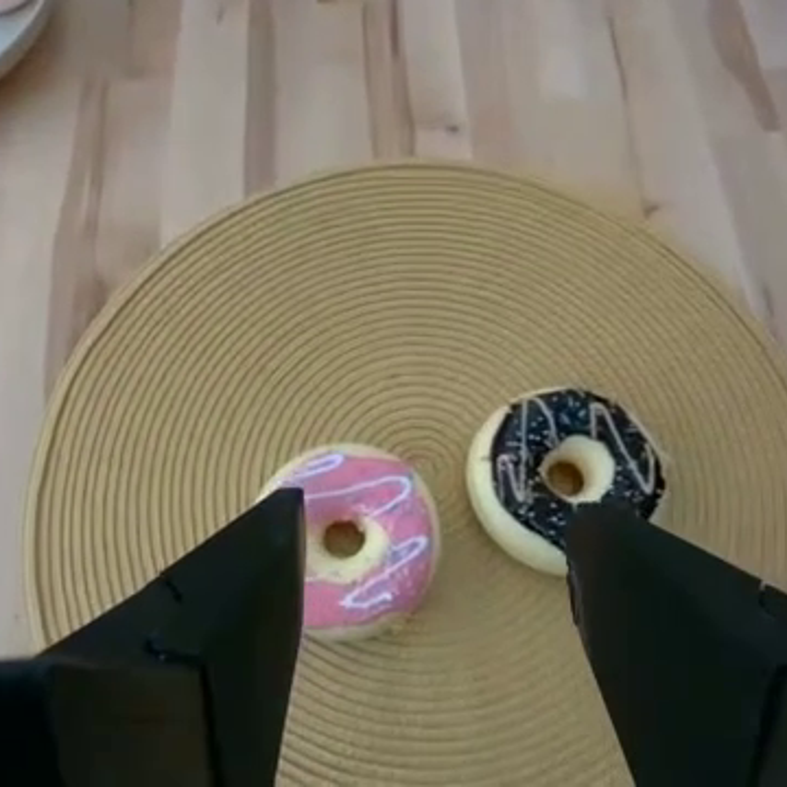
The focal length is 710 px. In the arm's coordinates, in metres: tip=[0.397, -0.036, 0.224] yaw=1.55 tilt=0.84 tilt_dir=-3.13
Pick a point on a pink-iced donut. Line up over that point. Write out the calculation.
Pink-iced donut: at (370, 512)
Where the gripper would land: (421, 680)
Offset right in the image: about -0.019 m
Offset up in the image: about 0.063 m
Image right, in the arm's axes = (cos(yaw), sin(yaw)) = (cos(1.55), sin(1.55)) = (0.021, 1.000)
Image up, in the arm's axes = (-sin(yaw), cos(yaw)) = (-1.000, 0.021)
Move = offset right * image right + offset up * image up = -0.019 * (0.021, 1.000) + 0.063 * (-1.000, 0.021) = (-0.063, -0.018) m
New position = tip + move = (0.397, -0.036) + (-0.063, -0.018) = (0.334, -0.054) m
Length of the move = sqrt((-0.063)^2 + (-0.018)^2) = 0.066 m
Lined up before the move (within 0.02 m)? 0.066 >= 0.02, so no
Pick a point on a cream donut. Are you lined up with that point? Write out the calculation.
Cream donut: at (565, 455)
Where the gripper would land: (421, 680)
Offset right in the image: about 0.064 m
Offset up in the image: about 0.088 m
Image right, in the arm's axes = (cos(yaw), sin(yaw)) = (cos(1.55), sin(1.55)) = (0.021, 1.000)
Image up, in the arm's axes = (-sin(yaw), cos(yaw)) = (-1.000, 0.021)
Move = offset right * image right + offset up * image up = 0.064 * (0.021, 1.000) + 0.088 * (-1.000, 0.021) = (-0.087, 0.066) m
New position = tip + move = (0.397, -0.036) + (-0.087, 0.066) = (0.310, 0.030) m
Length of the move = sqrt((-0.087)^2 + 0.066^2) = 0.109 m
Lined up (within 0.02 m)? 0.109 >= 0.02, so no
